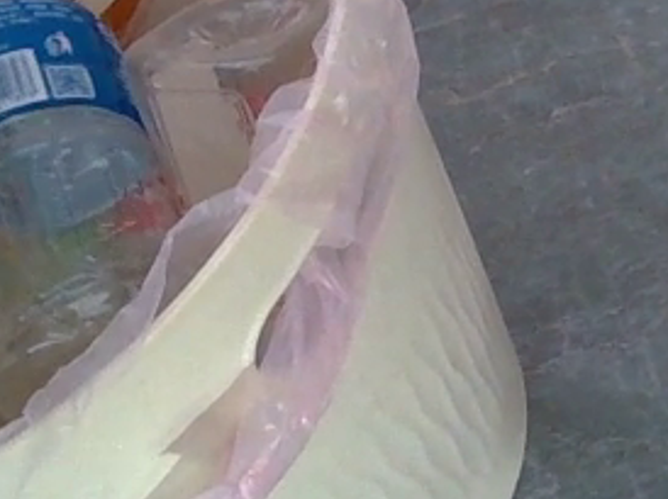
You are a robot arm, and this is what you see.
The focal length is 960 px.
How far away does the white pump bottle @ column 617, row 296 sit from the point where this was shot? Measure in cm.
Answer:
Not in the image.
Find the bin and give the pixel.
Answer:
column 381, row 427
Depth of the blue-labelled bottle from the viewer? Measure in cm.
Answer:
26.3 cm.
